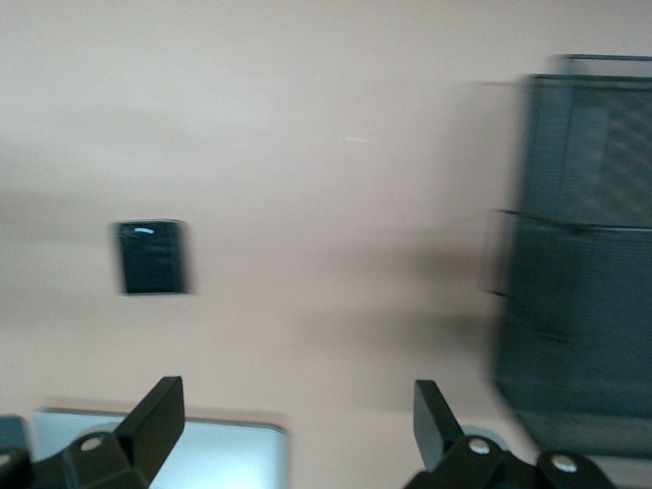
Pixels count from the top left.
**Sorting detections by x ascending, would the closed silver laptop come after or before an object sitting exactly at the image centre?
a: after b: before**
b: before

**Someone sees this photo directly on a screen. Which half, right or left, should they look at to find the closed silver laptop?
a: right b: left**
b: left

